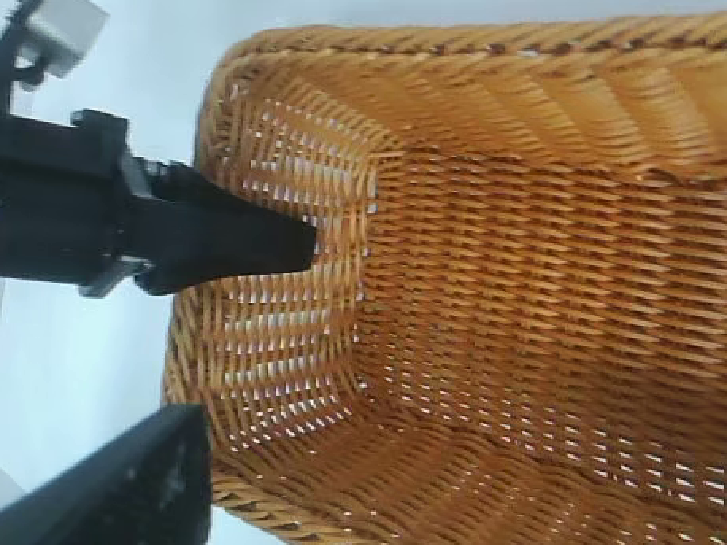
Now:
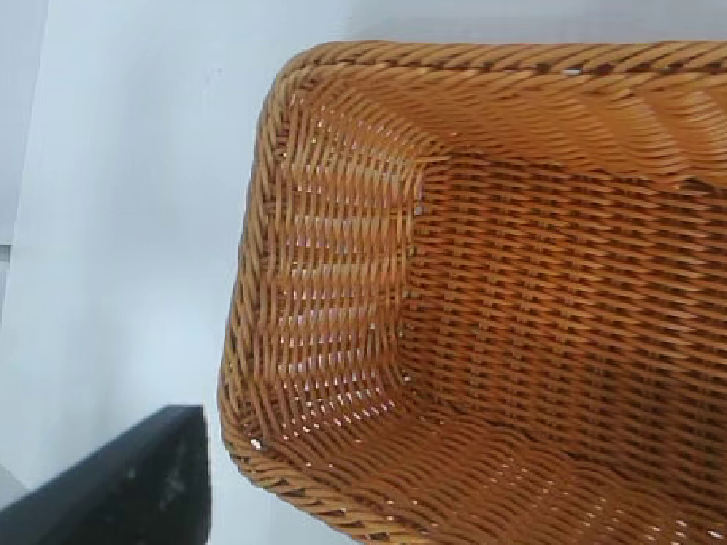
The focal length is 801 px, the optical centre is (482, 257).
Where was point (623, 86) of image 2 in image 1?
[582, 66]
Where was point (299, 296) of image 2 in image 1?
[246, 300]
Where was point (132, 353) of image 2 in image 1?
[74, 368]
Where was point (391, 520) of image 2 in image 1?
[349, 532]
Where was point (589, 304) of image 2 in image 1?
[553, 302]
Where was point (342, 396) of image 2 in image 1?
[294, 405]
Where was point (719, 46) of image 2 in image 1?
[682, 20]
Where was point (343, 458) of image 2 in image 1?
[297, 469]
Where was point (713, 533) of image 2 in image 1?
[684, 535]
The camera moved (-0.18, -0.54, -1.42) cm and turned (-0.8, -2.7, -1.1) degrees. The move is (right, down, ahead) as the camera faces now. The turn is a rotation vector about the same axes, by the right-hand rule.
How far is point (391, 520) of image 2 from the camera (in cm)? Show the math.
In image 1: (349, 532)
Lens distortion: small
Corrected for the turn = (349, 532) rotated by (0.8, 2.7, 1.1) degrees = (383, 516)
Disparity in x = 383 - 391 = -8 px, too small to triangulate
Depth by eye ≈ 28.5 cm
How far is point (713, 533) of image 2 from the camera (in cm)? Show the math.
In image 1: (684, 535)
Lens distortion: small
Corrected for the turn = (684, 535) rotated by (0.8, 2.7, 1.1) degrees = (718, 530)
Disparity in x = 718 - 713 = 5 px, too small to triangulate
Depth by eye ≈ 28.7 cm
